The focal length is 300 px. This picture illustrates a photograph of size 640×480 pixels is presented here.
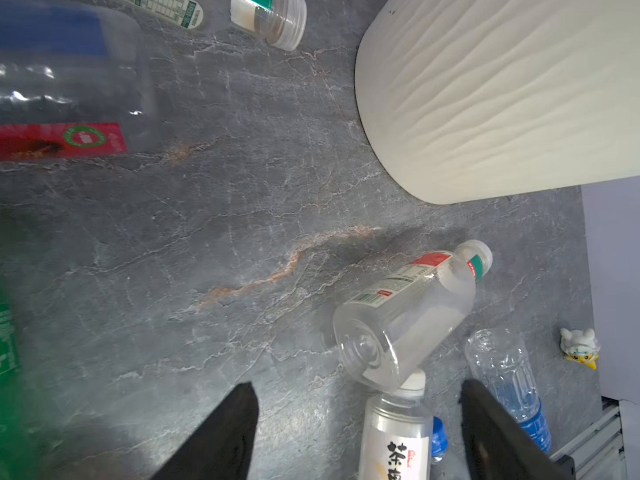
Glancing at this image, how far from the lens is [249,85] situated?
0.832 ft

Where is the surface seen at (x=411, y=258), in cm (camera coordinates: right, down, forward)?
(10.2, 1.9, 31.7)

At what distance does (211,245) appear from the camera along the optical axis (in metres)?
0.232

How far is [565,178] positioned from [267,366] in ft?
0.875

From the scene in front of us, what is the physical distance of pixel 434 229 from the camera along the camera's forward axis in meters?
0.337

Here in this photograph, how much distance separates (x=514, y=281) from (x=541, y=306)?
79 millimetres

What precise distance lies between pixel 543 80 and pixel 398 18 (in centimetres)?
13.5

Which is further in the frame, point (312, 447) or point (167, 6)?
point (312, 447)

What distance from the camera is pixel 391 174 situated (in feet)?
1.003

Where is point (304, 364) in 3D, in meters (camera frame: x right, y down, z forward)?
(-0.011, 0.097, 0.255)

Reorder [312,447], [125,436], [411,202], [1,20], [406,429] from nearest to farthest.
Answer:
[1,20] < [125,436] < [406,429] < [312,447] < [411,202]

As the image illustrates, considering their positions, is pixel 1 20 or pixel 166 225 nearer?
pixel 1 20

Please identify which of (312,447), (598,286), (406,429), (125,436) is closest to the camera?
(125,436)

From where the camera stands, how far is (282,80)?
10.51 inches

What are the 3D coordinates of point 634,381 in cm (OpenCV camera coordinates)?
(58.5, 24.7, 49.6)

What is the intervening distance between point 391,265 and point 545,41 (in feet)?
0.680

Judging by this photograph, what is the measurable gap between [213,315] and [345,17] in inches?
11.66

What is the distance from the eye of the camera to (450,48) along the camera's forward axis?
7.59 inches

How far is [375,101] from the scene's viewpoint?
0.274 meters

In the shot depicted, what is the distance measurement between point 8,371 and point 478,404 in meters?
0.203

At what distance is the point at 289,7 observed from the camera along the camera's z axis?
0.759 feet

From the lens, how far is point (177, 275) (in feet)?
0.727

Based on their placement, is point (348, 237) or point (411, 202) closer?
point (348, 237)
